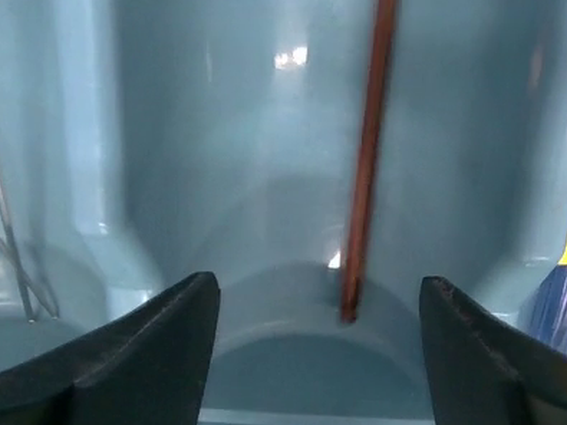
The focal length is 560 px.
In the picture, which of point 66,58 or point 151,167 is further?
point 151,167

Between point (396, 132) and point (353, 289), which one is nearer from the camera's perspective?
point (396, 132)

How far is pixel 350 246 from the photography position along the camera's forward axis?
0.706ft

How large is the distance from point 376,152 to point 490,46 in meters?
0.053

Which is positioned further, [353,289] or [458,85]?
[353,289]

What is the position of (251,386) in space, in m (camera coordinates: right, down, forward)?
(-0.011, 0.065, 0.211)

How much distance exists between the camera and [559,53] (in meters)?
0.132

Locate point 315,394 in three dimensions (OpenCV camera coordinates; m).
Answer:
(0.012, 0.068, 0.209)

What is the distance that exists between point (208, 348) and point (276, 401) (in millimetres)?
76

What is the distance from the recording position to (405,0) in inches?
7.05

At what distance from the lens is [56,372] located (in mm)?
85

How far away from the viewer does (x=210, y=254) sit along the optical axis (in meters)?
0.204

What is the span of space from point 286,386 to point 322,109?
103 millimetres

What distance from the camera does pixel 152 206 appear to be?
17.3cm

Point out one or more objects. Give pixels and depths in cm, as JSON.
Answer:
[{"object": "brown L-shaped hex key", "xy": [373, 85], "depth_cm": 19.1}]

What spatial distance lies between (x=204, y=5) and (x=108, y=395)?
0.129m

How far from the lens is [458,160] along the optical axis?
0.613ft

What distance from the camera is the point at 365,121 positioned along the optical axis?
196 mm
